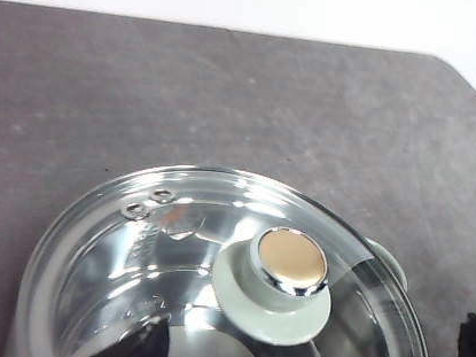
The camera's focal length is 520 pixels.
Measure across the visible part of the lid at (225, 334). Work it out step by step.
Physical size: about 24.2 cm
Endpoints: (12, 334), (420, 334)
Size in pixels = 420 - 12 = 408 px
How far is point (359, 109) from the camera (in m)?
0.81
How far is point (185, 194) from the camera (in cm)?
35.1
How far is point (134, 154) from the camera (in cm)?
54.3
